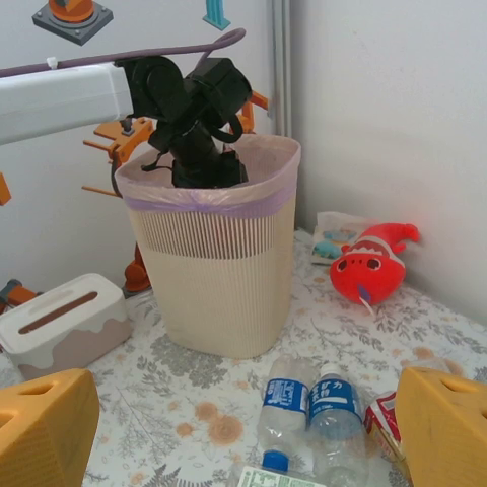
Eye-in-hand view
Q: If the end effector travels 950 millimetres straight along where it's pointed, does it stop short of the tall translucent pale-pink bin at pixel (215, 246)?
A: no
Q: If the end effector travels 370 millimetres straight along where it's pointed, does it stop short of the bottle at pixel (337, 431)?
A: no
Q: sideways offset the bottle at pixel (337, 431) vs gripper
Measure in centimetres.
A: right by 10.6 centimetres
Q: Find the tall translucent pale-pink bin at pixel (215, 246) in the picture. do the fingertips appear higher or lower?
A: lower
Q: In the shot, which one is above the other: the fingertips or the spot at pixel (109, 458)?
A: the fingertips
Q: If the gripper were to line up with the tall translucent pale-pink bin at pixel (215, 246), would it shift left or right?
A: left
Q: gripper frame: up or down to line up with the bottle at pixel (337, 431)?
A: down
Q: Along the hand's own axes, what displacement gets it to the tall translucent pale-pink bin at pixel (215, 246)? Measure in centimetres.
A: left by 3.9 centimetres / down by 16.4 centimetres / forward by 40.1 centimetres
